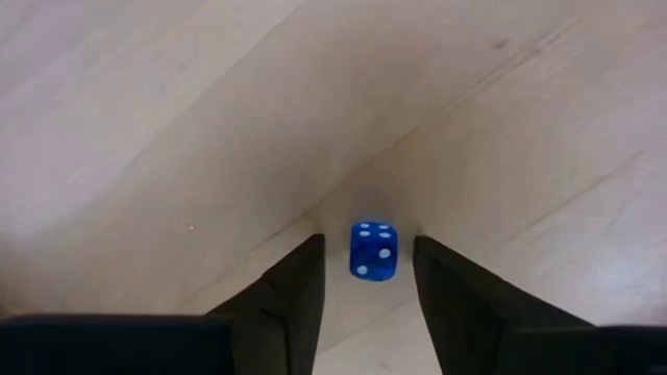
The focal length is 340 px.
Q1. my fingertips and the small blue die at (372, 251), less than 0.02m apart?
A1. yes

